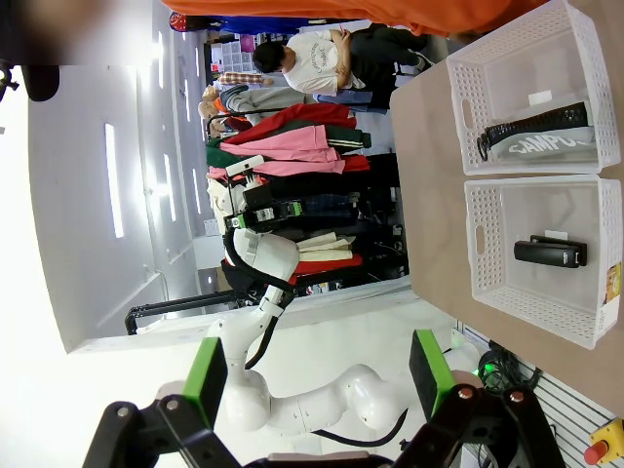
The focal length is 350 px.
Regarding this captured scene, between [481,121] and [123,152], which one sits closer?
[481,121]

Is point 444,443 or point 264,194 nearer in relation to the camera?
point 444,443

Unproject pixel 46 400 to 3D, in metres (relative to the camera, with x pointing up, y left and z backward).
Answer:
(-1.037, 1.759, -1.650)

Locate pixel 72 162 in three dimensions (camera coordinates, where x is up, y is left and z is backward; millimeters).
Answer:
(576, 1785, -2118)

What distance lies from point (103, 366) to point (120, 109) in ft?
8.858

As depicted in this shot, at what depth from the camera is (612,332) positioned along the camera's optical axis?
353 mm

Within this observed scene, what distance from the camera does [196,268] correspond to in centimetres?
565.7

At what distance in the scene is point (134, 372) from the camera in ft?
5.820

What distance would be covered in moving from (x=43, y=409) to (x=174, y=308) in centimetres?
122.7

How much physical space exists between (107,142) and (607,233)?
3508 mm

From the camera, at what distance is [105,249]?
8.478 ft

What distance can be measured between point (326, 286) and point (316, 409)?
179.8 centimetres

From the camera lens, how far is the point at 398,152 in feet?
3.112

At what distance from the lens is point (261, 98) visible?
2622 millimetres

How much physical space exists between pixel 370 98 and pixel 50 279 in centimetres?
231.9

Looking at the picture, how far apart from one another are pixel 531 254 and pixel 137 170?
4.055m

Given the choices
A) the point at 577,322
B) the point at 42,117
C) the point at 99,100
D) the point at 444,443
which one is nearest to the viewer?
the point at 444,443

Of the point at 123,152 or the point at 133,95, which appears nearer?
the point at 123,152

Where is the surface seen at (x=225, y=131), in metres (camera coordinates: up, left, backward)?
(0.832, 0.688, -2.536)

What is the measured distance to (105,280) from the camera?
2.501 m

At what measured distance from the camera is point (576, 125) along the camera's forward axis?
0.309 meters

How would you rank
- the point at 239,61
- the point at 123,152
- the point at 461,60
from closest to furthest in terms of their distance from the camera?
the point at 461,60 < the point at 123,152 < the point at 239,61

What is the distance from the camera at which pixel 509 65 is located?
47.3cm
